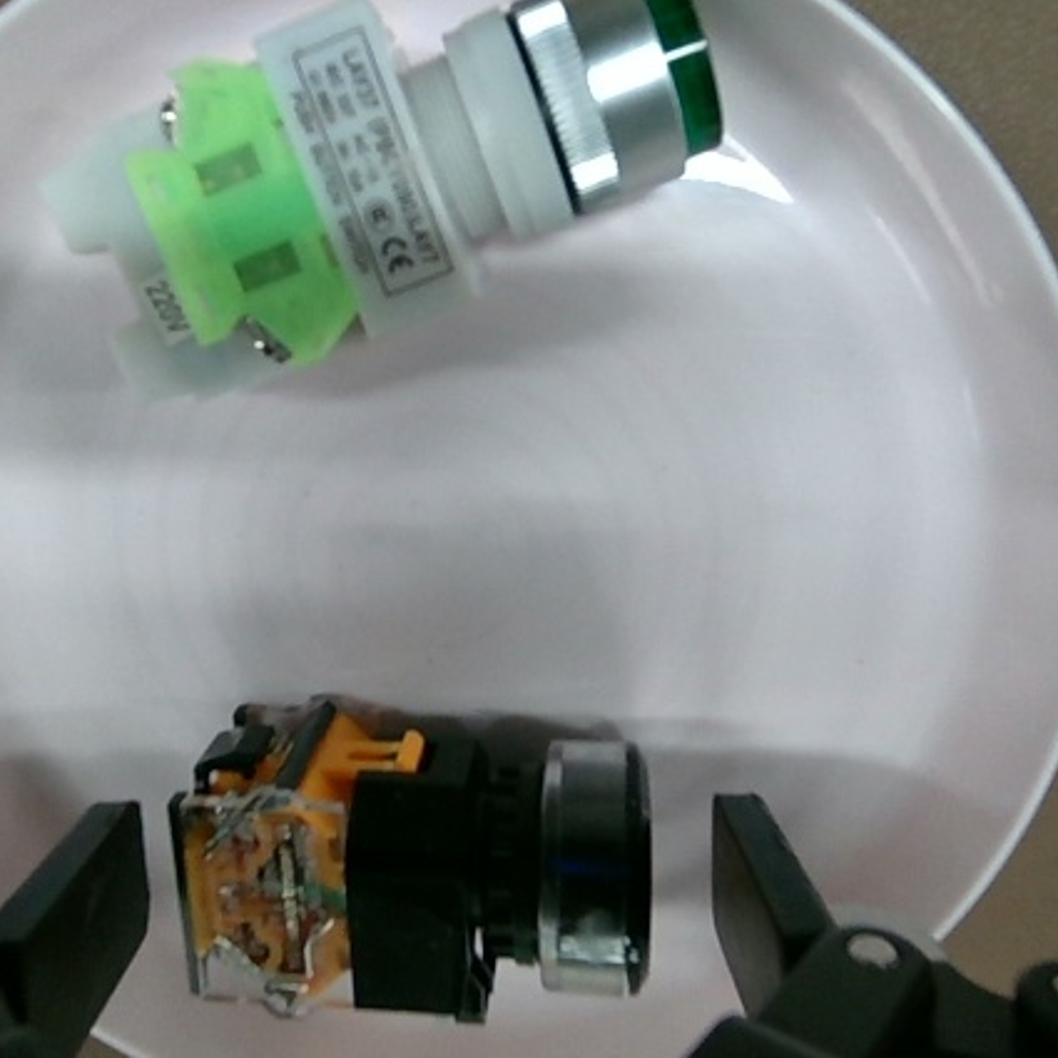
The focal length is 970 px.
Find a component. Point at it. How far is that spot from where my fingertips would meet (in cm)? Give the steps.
Where the fingertips would meet: pixel (427, 815), depth ≈ 16.4 cm
Component: pixel (367, 860), depth ≈ 13.2 cm
Ahead = object depth - fingertip depth = 13.2 - 16.4 = -3.2 cm
Right of the fingertips ≈ -0.6 cm
Down from the fingertips ≈ -0.5 cm
Total distance = √(ahead² + right² + down²) = √((-3.2)² + (-0.6)² + (-0.5)²) = 3.3 cm
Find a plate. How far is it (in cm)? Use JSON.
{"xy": [738, 486], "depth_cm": 14.4}
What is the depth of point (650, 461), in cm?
14.4
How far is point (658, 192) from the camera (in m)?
0.134
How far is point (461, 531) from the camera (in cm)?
14.9
